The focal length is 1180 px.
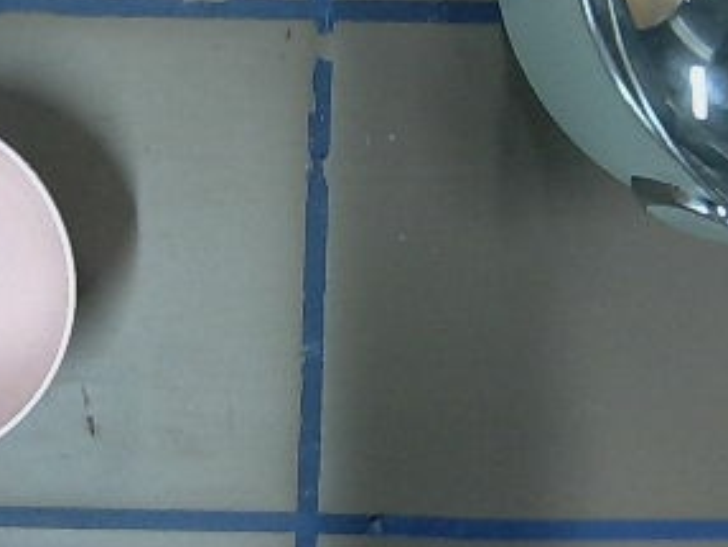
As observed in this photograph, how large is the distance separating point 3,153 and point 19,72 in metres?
0.069

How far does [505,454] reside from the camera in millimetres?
565

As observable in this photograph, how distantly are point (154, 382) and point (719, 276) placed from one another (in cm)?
26.3

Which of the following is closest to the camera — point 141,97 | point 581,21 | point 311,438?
point 581,21

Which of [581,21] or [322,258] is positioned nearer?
[581,21]

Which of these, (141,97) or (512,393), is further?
(512,393)

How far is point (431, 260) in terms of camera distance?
1.793ft

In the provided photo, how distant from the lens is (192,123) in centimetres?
52.6

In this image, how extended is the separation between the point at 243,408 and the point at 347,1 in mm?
193

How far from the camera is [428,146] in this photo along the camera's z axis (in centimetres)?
53.7

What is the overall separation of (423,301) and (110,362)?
0.147m

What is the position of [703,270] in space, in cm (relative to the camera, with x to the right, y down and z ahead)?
(15.4, -0.2, 55.9)

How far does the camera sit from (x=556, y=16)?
42.9 cm

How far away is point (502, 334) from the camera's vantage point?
55.5 cm

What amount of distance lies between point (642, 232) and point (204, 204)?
0.656ft

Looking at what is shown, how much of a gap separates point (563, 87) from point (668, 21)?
0.218ft

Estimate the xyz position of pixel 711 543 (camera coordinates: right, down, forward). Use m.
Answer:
(0.161, 0.125, 0.582)

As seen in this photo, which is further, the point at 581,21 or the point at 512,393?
the point at 512,393

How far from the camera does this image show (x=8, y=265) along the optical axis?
1.702 ft

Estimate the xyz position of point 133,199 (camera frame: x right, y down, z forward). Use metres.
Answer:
(-0.105, -0.033, 0.530)

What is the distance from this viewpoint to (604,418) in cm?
56.7

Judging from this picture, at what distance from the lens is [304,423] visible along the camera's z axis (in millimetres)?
554

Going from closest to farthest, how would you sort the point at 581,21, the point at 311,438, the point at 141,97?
the point at 581,21 → the point at 141,97 → the point at 311,438
